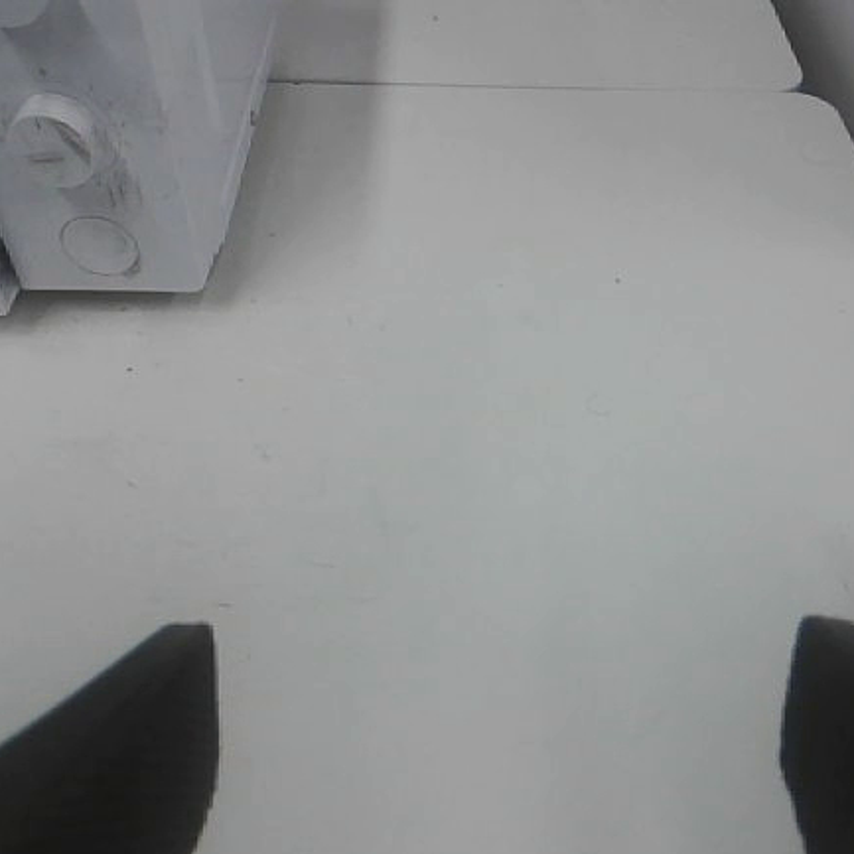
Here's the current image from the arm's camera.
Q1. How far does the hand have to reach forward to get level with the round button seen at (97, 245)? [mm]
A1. Roughly 392 mm ahead of the tips.

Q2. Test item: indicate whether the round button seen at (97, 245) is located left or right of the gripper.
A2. Pretty sure it's left.

